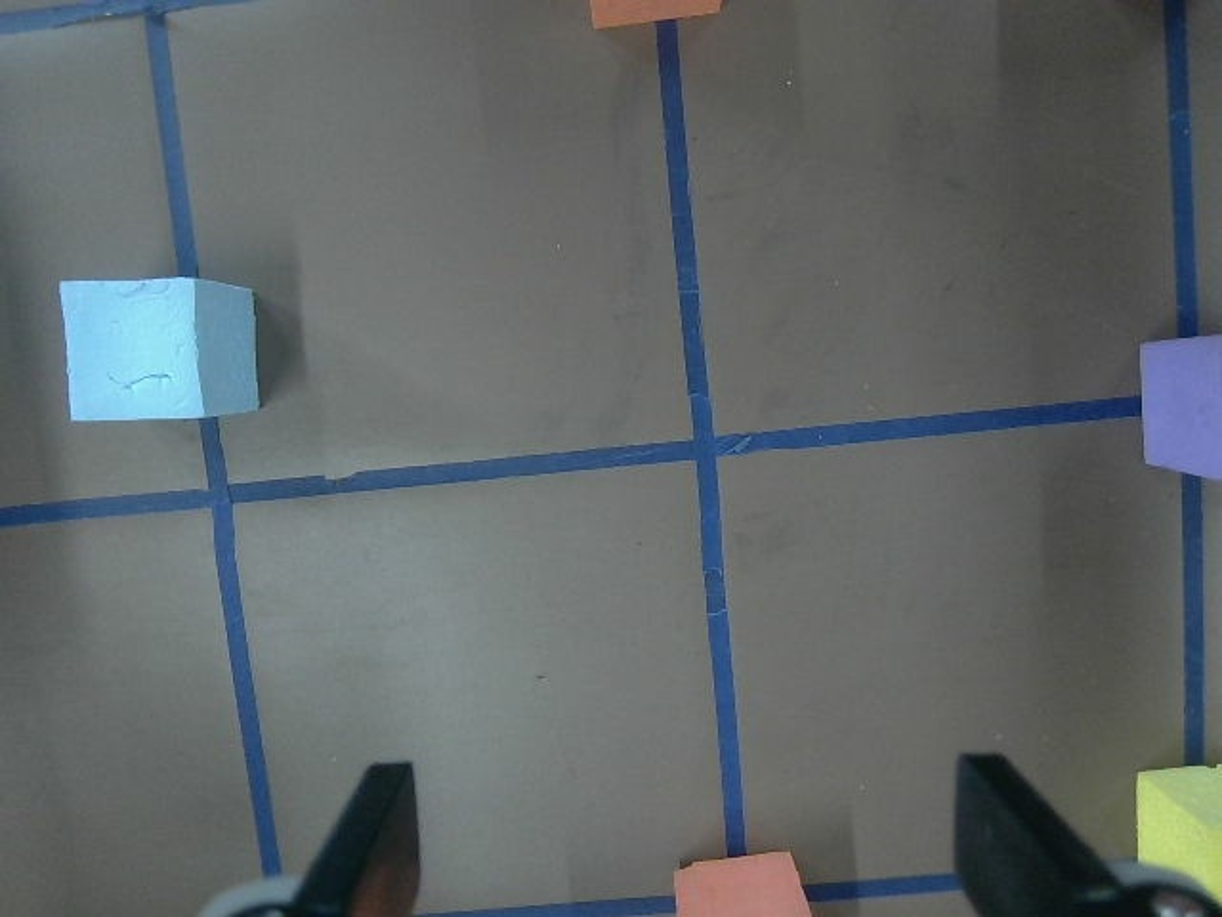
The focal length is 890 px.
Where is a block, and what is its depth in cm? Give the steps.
Location: (159, 348)
Edges: (156, 280), (161, 417)
Size in pixels = √((161 − 156)² + (417 − 280)²) = 137 px
Physical size ≈ 5.9 cm
Depth = focal length × physical size ÷ size in pixels = 890 × 5.9 ÷ 137 = 38.3 cm
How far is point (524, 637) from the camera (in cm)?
45.2
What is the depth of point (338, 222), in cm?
43.2
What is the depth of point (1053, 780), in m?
0.45
